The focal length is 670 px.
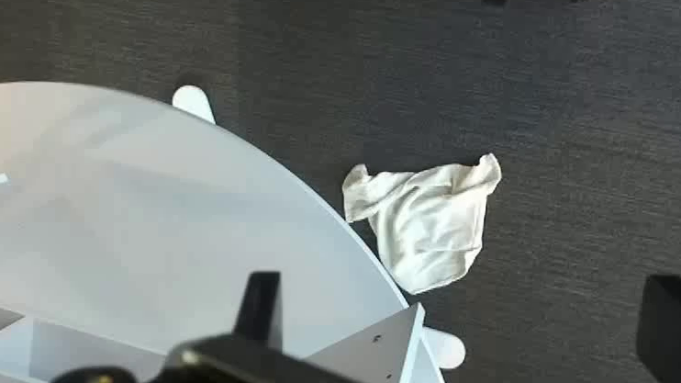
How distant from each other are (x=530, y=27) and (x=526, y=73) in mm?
93

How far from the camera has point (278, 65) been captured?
147.2 cm

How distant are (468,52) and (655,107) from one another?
385 mm

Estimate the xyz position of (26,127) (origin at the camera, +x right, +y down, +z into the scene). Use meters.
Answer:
(-0.356, -0.073, 0.760)

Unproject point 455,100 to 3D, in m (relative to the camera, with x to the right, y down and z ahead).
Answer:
(0.242, -0.191, 1.423)

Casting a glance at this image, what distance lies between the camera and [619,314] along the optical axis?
57.98 inches

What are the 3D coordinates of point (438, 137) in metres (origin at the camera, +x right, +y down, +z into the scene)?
(0.210, -0.116, 1.451)

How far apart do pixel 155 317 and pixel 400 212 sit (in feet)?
2.703

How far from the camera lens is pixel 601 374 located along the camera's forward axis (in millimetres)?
1522

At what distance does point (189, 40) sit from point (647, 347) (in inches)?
56.49

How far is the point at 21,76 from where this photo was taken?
1569 mm

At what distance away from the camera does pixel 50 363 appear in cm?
74.0

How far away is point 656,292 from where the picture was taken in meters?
0.154

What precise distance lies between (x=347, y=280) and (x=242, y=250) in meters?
0.121

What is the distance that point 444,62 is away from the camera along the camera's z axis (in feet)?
4.623

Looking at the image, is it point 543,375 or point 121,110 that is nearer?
point 121,110

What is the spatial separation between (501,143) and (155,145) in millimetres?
885

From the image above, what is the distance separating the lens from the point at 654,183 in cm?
138.2

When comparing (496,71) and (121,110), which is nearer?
(121,110)

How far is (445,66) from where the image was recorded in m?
1.409
